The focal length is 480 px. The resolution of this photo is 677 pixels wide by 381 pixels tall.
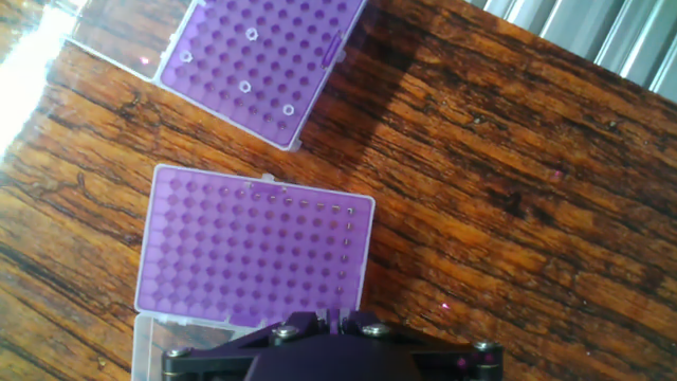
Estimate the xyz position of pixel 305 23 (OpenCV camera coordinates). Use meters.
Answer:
(-0.020, -0.088, 0.261)

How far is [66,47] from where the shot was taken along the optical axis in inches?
12.08

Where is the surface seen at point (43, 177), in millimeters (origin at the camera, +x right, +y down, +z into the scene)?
(-192, -6, 309)

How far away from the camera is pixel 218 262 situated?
27.0 cm

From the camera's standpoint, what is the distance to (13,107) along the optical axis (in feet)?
1.013

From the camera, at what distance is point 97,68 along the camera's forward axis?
1.008 ft

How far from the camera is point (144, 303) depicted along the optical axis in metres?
0.271

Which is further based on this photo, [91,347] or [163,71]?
[91,347]

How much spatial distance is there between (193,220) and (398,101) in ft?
0.476

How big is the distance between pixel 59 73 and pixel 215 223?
149 mm

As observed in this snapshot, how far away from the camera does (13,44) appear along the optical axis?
0.308 m

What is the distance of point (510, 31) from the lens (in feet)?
0.998

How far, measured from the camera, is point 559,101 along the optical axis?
304 mm

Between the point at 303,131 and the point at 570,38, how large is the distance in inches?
7.10

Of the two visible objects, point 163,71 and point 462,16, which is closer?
point 163,71

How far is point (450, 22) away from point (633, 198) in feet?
0.527

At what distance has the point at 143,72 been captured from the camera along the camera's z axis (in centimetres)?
30.6

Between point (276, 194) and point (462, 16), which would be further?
point (462, 16)

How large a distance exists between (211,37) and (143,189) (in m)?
0.111

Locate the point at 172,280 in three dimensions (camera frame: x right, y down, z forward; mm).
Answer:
(-95, 53, 270)

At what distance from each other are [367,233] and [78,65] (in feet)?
0.700
